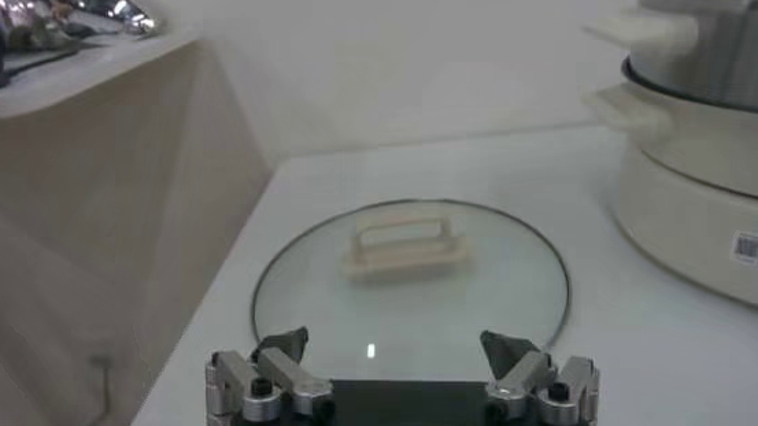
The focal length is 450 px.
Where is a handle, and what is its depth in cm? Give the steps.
Pixel: (654, 32)
Endpoints: (594, 23), (696, 38)
Size in the image = sqrt((696 - 594)^2 + (38 - 23)^2) = 103 px
Actual size ≈ 7.0 cm
Depth = focal length * actual size / size in the image = 450 * 7.0 / 103 = 30.6 cm
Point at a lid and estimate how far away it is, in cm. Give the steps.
Pixel: (413, 274)
Endpoints: (255, 290), (569, 290)
Size in the image = 569 - 255 = 314 px
Actual size ≈ 27.7 cm
Depth = focal length * actual size / size in the image = 450 * 27.7 / 314 = 39.7 cm
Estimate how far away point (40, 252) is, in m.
0.83
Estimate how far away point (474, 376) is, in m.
0.31
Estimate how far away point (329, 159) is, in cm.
66.7
